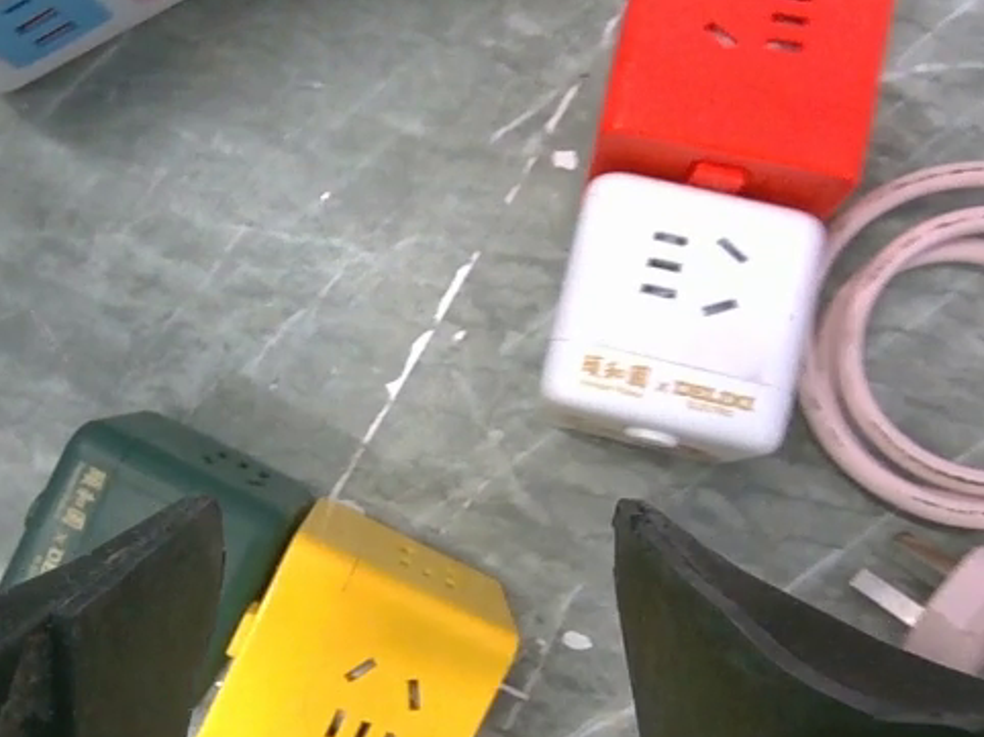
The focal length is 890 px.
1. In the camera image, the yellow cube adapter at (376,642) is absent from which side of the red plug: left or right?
right
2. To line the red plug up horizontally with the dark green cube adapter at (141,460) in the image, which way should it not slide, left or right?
right
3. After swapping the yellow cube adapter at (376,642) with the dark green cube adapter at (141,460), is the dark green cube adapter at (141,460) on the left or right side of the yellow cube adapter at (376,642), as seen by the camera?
right
